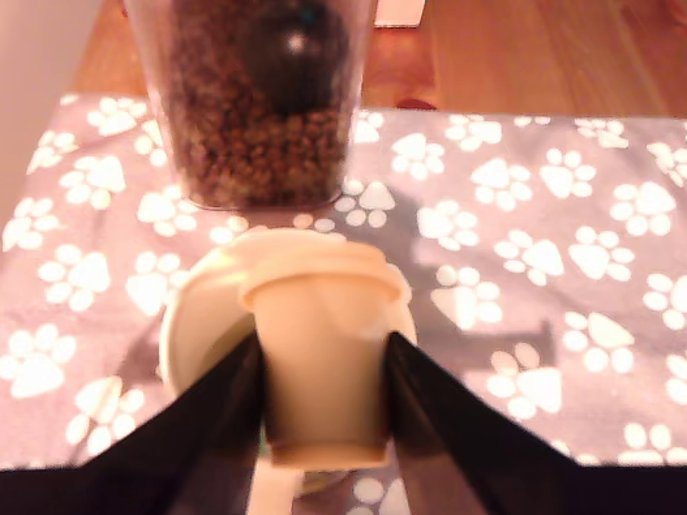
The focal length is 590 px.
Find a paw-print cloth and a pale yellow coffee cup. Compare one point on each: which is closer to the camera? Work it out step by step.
Paw-print cloth: at (548, 239), depth ≈ 30.5 cm
Pale yellow coffee cup: at (318, 301), depth ≈ 11.4 cm
Comparison: 11.4 < 30.5
Closer to the camera: pale yellow coffee cup
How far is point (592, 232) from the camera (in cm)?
30.8
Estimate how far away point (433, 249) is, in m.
0.298
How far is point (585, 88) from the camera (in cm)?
37.6
